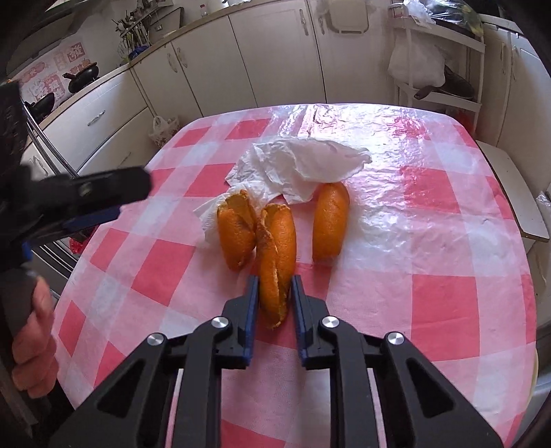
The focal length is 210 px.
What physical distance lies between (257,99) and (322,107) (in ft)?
2.879

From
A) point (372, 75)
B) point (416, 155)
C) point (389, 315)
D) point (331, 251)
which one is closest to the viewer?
point (389, 315)

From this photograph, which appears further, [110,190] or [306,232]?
[306,232]

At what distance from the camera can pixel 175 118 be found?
1060 millimetres

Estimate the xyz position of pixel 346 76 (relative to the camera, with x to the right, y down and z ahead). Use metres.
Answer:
(0.324, -0.703, 0.740)

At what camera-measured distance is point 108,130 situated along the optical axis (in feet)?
2.744

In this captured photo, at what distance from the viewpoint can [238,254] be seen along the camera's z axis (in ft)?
0.443

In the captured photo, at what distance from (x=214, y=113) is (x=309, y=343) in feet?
4.317

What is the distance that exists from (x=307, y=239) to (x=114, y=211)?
168 millimetres

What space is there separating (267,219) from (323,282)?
2.20 inches

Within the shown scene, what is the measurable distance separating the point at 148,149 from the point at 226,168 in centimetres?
130.5

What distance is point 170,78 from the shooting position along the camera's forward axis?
0.897m

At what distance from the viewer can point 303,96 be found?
89.7 cm

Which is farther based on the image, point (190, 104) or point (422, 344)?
point (190, 104)

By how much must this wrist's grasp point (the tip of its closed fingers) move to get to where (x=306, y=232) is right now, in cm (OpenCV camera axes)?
(2.1, -3.5, 2.5)

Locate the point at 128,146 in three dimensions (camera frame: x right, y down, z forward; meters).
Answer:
(-0.902, -0.517, 0.997)

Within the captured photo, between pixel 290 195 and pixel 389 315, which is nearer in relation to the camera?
pixel 389 315

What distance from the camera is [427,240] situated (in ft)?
0.407

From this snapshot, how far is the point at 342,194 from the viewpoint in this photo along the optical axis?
0.146m

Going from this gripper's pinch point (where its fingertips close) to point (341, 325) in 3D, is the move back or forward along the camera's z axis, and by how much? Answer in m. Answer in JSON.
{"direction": "back", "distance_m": 0.053}

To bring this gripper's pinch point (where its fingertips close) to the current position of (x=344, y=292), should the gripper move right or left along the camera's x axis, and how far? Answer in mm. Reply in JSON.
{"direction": "right", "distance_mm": 41}

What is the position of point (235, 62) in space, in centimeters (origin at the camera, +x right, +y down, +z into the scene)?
(-20.0, -84.2, 80.5)

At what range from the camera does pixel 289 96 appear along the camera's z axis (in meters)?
0.919

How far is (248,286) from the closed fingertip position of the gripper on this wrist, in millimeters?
24

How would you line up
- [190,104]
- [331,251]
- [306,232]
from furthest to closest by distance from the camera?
1. [190,104]
2. [306,232]
3. [331,251]

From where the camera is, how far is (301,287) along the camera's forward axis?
0.350 feet

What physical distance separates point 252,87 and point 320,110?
2.880 feet
